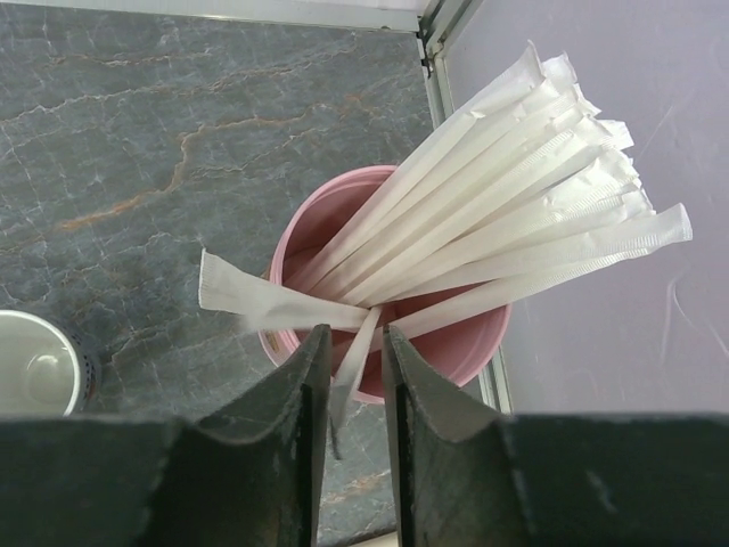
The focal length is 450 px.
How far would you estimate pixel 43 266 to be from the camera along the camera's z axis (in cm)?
28.8

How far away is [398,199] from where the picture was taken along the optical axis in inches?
7.79

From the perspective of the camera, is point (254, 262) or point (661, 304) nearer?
point (661, 304)

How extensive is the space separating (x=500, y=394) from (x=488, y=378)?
0.066 ft

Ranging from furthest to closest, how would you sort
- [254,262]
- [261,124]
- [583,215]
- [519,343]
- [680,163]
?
[519,343] → [261,124] → [254,262] → [680,163] → [583,215]

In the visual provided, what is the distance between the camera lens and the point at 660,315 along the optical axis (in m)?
0.258

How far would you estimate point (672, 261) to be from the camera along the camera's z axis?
24.9 cm

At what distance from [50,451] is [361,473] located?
0.316m

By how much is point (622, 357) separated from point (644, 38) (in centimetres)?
19.2

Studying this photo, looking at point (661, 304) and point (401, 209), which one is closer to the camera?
point (401, 209)

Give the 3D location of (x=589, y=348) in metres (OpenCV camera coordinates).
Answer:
(0.160, 0.052, 0.312)

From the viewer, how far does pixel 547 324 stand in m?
0.348

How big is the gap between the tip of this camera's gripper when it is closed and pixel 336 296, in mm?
101

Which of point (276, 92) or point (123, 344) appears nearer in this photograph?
point (123, 344)

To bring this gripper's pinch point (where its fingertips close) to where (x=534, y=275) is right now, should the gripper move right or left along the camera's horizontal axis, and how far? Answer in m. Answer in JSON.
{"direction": "right", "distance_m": 0.073}

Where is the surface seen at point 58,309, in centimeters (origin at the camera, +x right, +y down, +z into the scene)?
(-19.7, 2.3, 28.6)

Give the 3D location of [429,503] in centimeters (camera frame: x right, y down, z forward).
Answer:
(1.0, 3.2, 6.2)

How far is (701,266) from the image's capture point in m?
0.234

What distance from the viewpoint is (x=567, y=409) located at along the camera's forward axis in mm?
336

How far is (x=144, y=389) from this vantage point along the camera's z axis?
0.291 metres

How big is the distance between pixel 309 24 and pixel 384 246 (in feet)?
0.873

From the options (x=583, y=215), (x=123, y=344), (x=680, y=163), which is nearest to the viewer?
(x=583, y=215)

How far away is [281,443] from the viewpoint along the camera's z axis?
0.225ft

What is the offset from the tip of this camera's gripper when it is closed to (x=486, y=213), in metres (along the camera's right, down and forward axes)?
(0.053, -0.046, 0.035)

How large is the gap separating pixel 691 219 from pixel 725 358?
0.074 meters

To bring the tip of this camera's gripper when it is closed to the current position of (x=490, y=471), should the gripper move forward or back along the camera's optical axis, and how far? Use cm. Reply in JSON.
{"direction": "back", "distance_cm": 10.5}

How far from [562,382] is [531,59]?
0.265 meters
